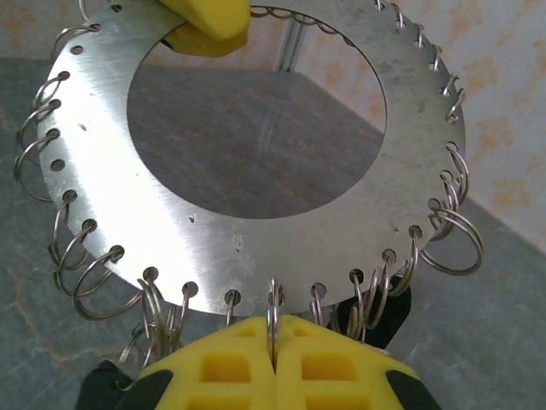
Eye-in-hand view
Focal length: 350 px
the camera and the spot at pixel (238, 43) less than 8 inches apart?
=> yes
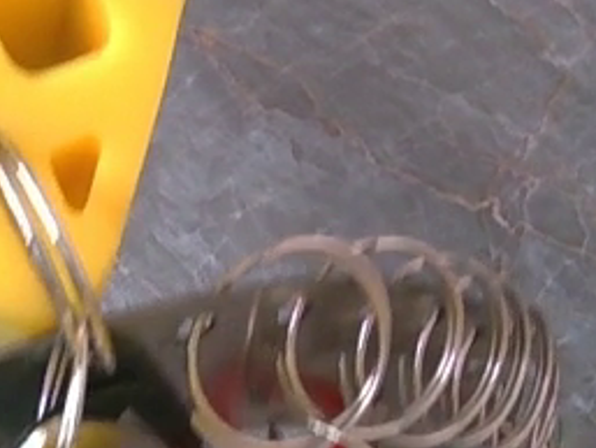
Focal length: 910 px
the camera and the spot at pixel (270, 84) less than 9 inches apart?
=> no
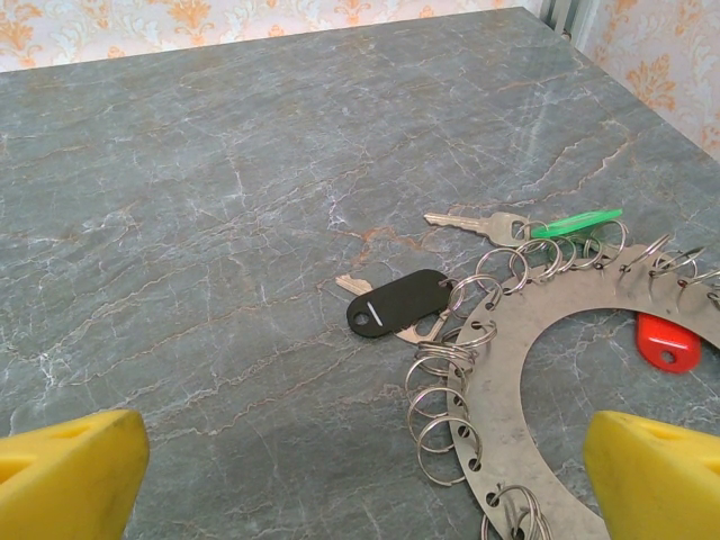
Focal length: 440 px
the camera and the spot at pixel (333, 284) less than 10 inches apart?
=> yes
